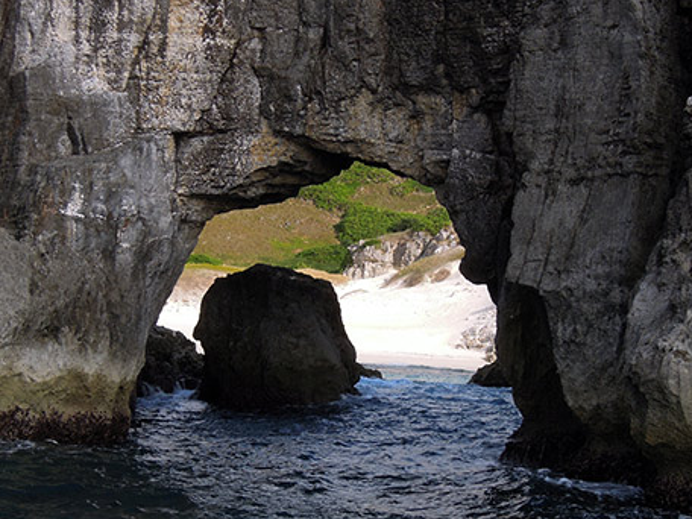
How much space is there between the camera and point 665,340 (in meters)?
11.1

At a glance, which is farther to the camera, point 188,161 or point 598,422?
point 188,161

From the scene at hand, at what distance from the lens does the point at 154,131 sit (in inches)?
630

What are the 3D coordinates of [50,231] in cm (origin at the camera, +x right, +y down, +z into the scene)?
(-458, -44, 1493)

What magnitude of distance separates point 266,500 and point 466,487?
2776 mm

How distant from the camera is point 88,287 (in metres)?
14.9

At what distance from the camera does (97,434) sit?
14831mm

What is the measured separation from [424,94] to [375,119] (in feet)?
2.90

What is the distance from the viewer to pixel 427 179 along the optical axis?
52.9ft

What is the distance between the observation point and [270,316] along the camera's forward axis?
69.8ft

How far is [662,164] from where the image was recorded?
42.8 feet

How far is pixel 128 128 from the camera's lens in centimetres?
1592

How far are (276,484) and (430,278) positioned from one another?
32.0m

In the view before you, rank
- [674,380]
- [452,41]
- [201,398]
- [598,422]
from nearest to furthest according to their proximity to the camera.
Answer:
[674,380] < [598,422] < [452,41] < [201,398]

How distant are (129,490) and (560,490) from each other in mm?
5468

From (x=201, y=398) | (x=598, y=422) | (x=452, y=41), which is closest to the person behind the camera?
(x=598, y=422)

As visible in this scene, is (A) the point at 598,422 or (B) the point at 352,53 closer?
(A) the point at 598,422

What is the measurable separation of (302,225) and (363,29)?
150 ft

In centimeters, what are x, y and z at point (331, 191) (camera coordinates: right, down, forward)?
(-95, -444, 6356)

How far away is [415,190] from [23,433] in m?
52.3

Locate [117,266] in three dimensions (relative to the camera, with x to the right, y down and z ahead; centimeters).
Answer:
(-363, 11, 1529)

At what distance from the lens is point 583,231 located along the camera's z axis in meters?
13.3

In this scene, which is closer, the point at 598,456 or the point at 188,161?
the point at 598,456
